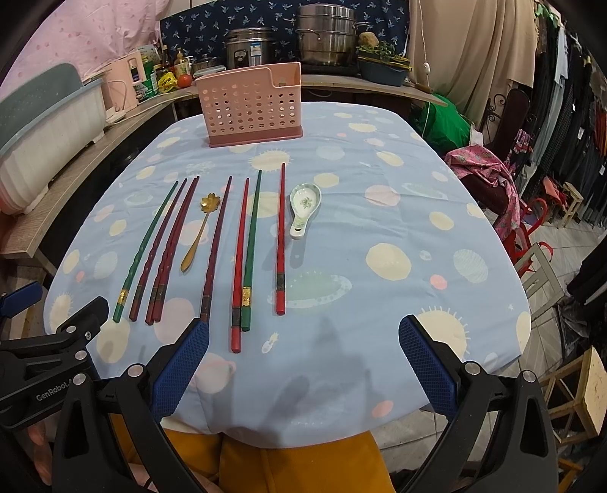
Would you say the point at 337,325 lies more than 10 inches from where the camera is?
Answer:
nope
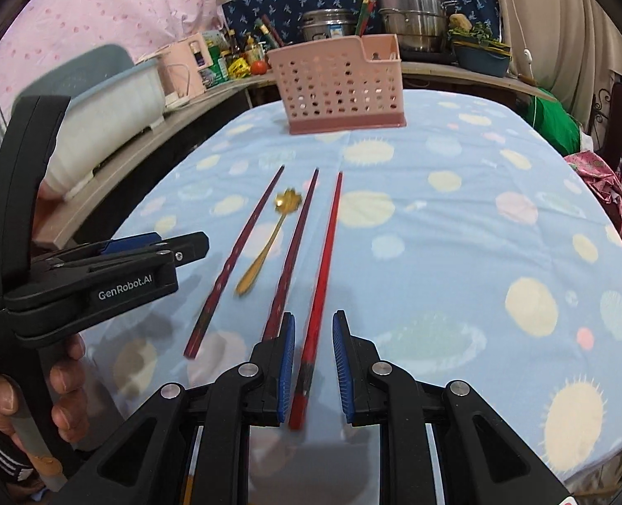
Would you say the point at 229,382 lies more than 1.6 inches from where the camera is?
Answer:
yep
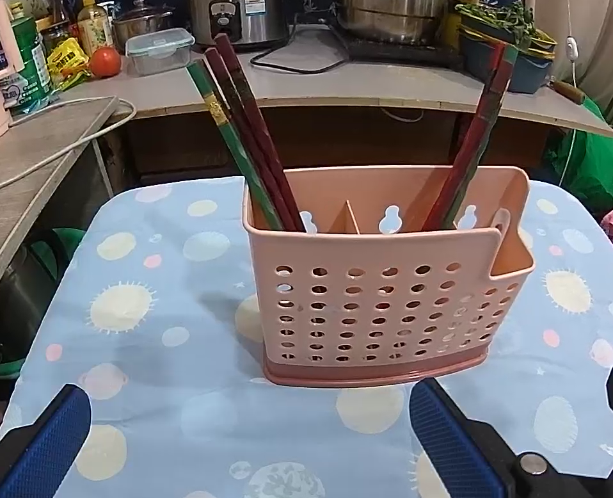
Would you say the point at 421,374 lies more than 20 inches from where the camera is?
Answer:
nope
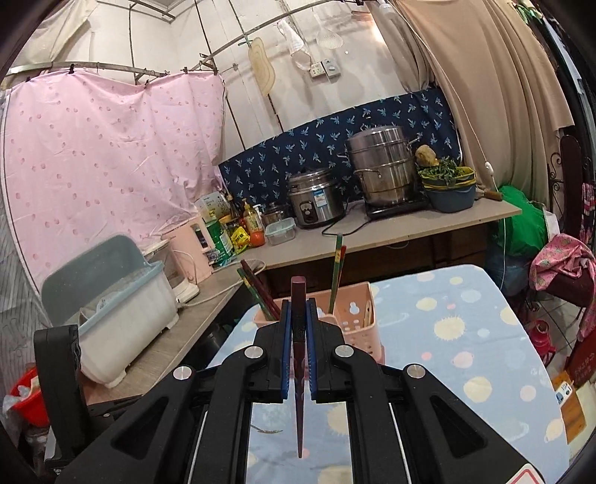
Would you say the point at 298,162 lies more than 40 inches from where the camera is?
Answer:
yep
